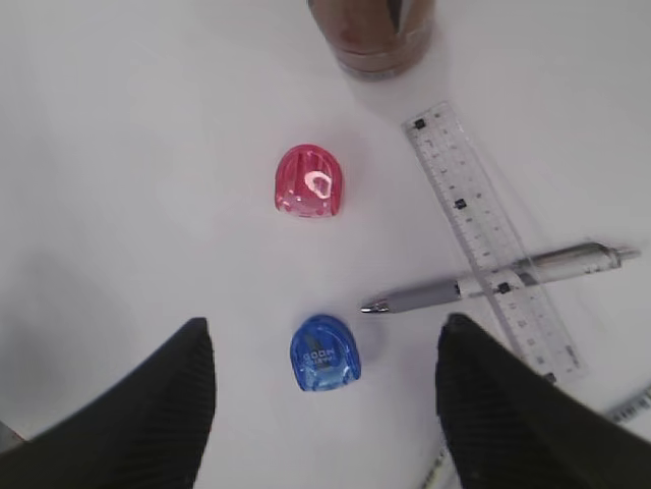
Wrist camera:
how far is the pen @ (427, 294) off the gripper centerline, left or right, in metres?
Just about 0.061 m right.
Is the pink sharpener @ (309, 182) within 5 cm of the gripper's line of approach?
Yes.
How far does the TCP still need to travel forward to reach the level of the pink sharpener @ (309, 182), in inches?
Approximately 6.5 in.
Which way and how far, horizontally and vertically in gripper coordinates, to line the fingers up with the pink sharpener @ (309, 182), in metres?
Move 0.004 m left and 0.020 m down.
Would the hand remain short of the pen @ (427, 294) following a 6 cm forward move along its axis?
Yes.
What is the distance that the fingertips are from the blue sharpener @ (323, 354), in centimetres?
Roughly 16.5 cm.
